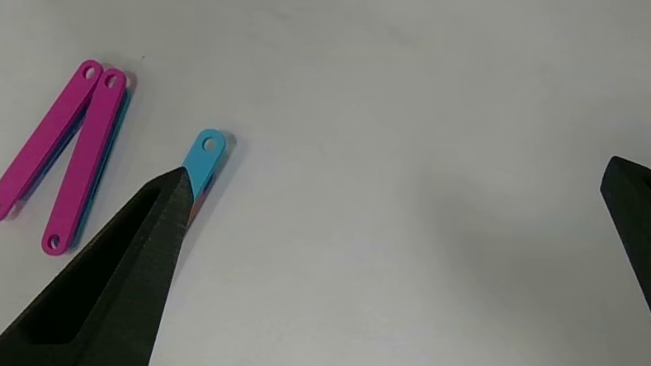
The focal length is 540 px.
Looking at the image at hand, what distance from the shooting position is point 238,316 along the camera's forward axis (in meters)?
0.317

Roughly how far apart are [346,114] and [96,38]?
200mm

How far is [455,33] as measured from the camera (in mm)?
324

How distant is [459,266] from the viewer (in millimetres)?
289

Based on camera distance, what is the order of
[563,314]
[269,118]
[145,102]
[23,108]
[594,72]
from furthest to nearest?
[23,108] → [145,102] → [269,118] → [594,72] → [563,314]

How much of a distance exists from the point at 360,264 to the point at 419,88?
0.362 feet

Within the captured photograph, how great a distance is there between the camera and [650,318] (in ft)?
0.844

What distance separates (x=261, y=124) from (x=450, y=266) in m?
0.147

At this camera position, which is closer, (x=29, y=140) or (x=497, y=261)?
(x=497, y=261)

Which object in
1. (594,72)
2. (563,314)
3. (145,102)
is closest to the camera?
(563,314)

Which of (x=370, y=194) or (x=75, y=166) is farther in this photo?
(x=75, y=166)

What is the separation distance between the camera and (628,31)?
29.6 centimetres

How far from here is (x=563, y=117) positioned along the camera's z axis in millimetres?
294

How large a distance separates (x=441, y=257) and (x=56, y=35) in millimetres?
325

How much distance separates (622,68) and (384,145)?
0.458 feet

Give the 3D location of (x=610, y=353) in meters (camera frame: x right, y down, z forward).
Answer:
(0.143, 0.086, 0.258)

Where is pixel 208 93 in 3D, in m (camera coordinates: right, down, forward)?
(-0.077, -0.059, 0.362)

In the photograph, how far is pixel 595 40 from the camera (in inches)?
11.81

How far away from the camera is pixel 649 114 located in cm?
28.2

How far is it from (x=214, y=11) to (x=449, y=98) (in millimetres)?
175

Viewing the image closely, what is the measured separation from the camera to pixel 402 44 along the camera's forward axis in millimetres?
332

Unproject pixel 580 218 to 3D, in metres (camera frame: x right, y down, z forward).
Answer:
(0.136, 0.019, 0.278)

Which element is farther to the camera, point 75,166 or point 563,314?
point 75,166
